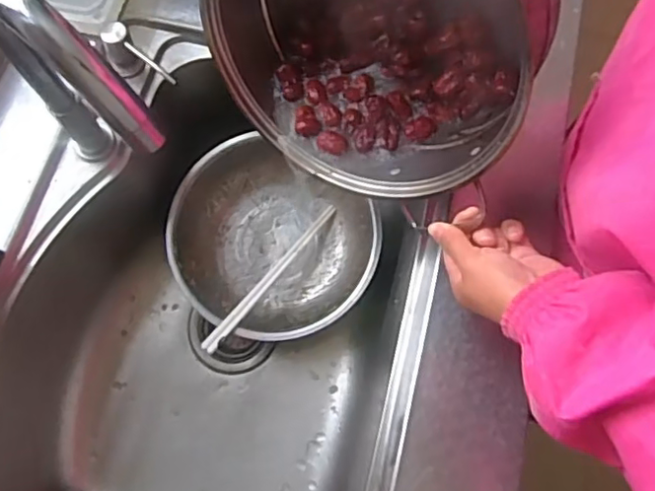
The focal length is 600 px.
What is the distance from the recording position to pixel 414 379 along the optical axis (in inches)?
21.21

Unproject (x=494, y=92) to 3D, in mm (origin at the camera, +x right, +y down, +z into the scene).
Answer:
(143, -132, 515)

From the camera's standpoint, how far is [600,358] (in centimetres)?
37.6

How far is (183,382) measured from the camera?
2.388 ft

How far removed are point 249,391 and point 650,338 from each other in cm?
46.6

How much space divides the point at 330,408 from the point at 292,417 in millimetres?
45

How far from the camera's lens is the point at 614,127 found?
0.432 metres

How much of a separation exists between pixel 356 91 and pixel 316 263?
10.60 inches

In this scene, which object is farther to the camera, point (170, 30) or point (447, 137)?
point (170, 30)

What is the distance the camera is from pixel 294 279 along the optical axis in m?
0.751

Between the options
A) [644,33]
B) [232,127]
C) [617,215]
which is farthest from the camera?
[232,127]

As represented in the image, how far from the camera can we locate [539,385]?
0.392 metres

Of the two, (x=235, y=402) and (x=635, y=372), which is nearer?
(x=635, y=372)

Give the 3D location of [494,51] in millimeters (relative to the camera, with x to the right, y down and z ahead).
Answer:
(138, -161, 494)

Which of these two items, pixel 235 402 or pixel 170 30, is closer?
pixel 170 30

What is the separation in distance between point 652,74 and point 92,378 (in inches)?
25.12

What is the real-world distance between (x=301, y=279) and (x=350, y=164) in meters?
0.247

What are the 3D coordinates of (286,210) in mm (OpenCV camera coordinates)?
(-53, -46, 767)

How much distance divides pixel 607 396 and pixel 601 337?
0.037 meters

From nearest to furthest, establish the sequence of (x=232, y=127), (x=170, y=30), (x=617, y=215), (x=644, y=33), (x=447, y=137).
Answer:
1. (x=617, y=215)
2. (x=644, y=33)
3. (x=447, y=137)
4. (x=170, y=30)
5. (x=232, y=127)

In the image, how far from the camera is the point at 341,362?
0.730m

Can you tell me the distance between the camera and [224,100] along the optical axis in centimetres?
66.8

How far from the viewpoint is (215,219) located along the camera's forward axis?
2.461ft
